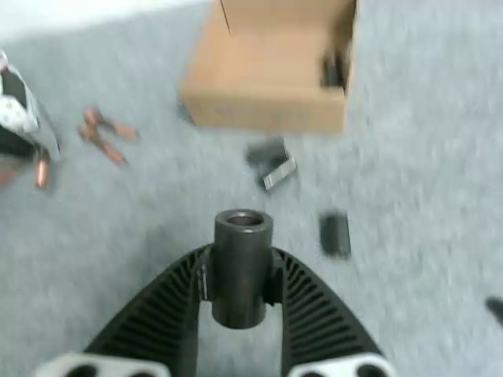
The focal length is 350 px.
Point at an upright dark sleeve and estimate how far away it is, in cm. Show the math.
Location: (243, 262)
Edges: (230, 328), (248, 209)
Span in the image = √((248 − 230)² + (328 − 209)²) = 120 px
Actual span ≈ 4.0 cm
Depth = focal length × actual span / span in the image = 350 × 4.0 / 120 = 11.7 cm
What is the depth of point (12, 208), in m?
0.372
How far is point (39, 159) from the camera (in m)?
0.355
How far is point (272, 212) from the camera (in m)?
0.308
